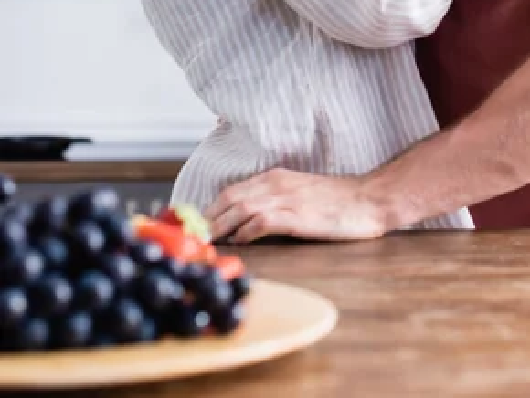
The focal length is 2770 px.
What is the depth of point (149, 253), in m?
1.918
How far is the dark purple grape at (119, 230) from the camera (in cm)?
191.7
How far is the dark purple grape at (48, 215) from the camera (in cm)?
193.2
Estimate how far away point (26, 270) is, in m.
1.880
